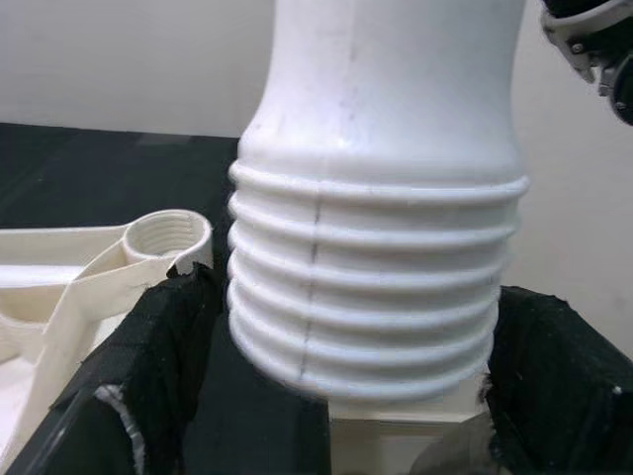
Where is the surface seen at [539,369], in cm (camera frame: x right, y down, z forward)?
(4.1, 2.5, 7.3)

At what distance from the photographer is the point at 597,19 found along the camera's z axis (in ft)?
0.678

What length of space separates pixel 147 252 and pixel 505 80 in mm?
273

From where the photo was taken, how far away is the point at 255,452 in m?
0.205

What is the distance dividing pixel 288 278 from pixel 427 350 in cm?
2.4

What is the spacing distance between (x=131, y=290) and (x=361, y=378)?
22.8cm

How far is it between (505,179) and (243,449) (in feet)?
0.654

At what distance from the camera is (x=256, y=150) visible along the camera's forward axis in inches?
2.49

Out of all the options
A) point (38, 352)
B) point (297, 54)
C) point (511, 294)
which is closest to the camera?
point (297, 54)

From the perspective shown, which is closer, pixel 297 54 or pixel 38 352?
pixel 297 54

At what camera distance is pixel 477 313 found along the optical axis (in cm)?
6.5

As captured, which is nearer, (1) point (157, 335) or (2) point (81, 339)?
(1) point (157, 335)

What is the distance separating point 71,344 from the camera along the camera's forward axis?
0.221 meters

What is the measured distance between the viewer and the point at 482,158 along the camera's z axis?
58 mm

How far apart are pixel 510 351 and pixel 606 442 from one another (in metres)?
0.023

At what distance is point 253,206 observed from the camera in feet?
0.213

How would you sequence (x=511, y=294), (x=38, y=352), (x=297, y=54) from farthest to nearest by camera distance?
(x=38, y=352), (x=511, y=294), (x=297, y=54)

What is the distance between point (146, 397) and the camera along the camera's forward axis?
0.206ft

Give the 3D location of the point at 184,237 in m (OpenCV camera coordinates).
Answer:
(-0.101, 0.001, 0.300)

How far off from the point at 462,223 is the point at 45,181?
0.461 metres

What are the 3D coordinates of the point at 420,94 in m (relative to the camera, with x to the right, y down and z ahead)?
(0.014, -0.020, 0.057)

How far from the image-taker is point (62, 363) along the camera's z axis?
0.698 ft
